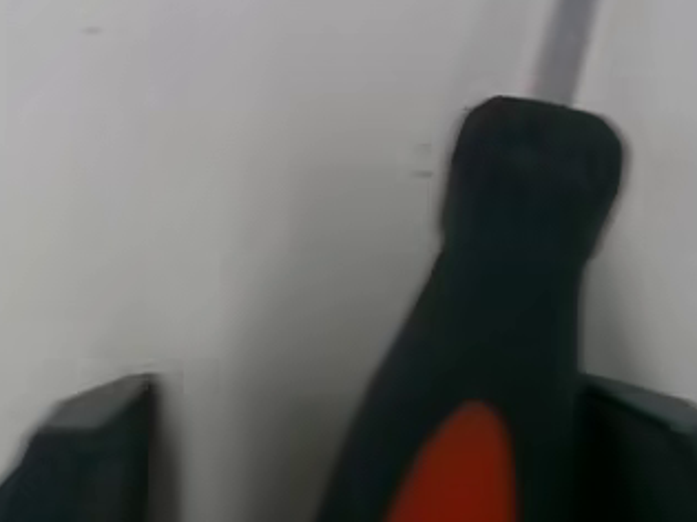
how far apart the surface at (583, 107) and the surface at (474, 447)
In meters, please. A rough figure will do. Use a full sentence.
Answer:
The distance separating the surface at (583, 107) and the surface at (474, 447) is roughly 0.06 metres.
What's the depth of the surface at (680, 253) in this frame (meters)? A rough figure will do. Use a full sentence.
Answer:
From where the picture was taken, the surface at (680, 253) is about 0.10 metres away.
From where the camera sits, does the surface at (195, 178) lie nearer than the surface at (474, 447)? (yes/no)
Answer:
no
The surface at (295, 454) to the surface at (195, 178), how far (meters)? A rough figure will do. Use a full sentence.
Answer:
The 3D distance between the surface at (295, 454) and the surface at (195, 178) comes to 0.04 metres.
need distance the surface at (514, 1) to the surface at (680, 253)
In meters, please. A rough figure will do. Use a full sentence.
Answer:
The distance of the surface at (514, 1) from the surface at (680, 253) is about 0.05 metres.
